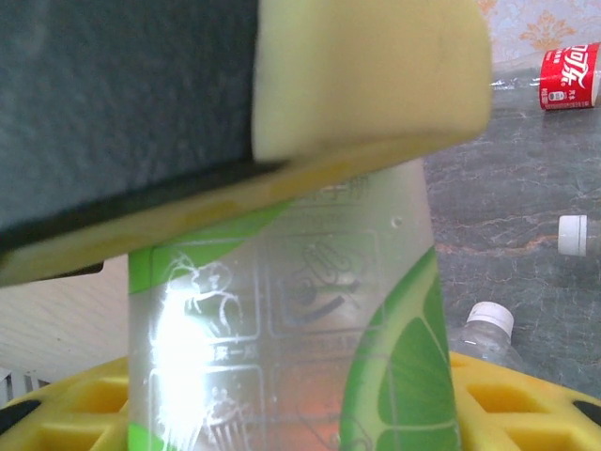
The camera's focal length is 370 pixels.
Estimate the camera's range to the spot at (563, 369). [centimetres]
25.0 centimetres.
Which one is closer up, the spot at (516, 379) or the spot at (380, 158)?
The spot at (380, 158).
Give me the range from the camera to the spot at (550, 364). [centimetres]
25.6 centimetres.
